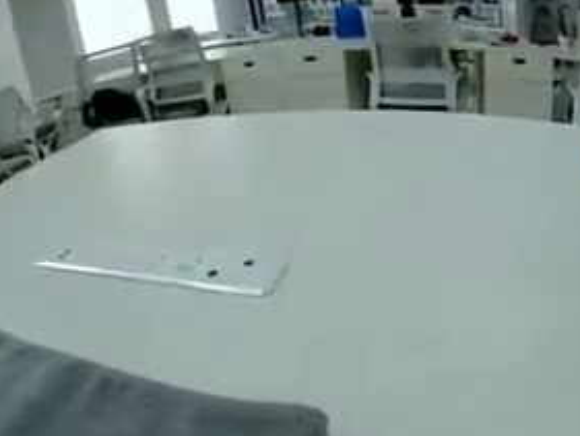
Measured from the camera, the flat white strip seen at 159,271 is 38.6 centimeters away.
When the point at 207,323 and the point at 382,432 are compared by camera distance, the farther is the point at 207,323.
Comparing how far the point at 17,224 and the point at 481,79 are from the camera, the nearer is the point at 17,224.
When the point at 508,7 and the point at 261,290 are compared by distance to the camera, the closer is the point at 261,290.
